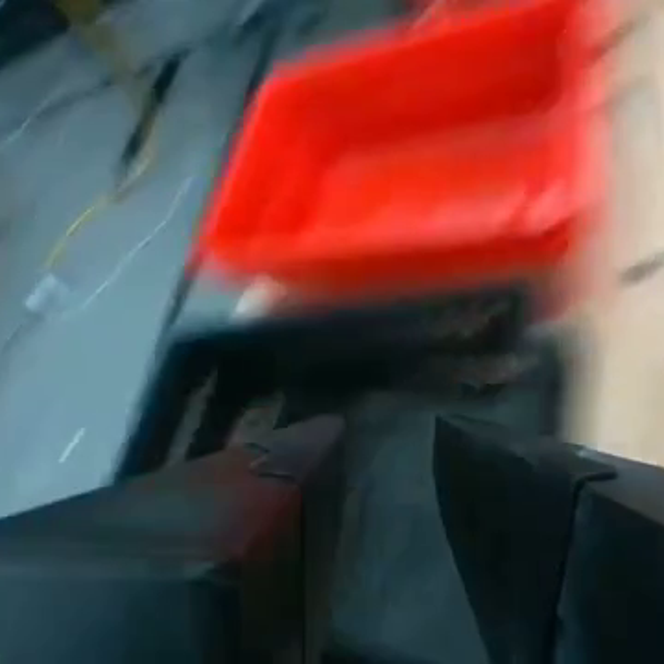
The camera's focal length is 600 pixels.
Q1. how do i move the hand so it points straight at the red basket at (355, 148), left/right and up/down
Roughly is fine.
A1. 1 mm left / 42 mm up

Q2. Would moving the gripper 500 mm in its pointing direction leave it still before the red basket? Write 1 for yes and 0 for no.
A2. 0

